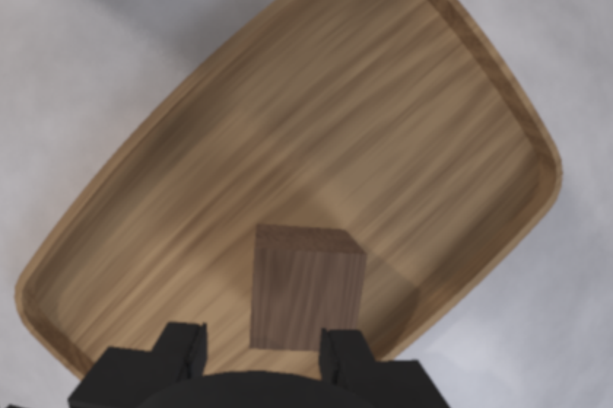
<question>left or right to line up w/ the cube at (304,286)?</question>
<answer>right</answer>
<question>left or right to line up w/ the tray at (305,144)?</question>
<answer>right</answer>
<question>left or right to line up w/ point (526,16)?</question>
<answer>right</answer>
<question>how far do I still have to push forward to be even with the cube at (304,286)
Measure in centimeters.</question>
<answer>2.1</answer>
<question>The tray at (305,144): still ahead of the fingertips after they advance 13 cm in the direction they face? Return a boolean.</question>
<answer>False</answer>
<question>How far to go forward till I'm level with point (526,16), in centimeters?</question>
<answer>6.7</answer>
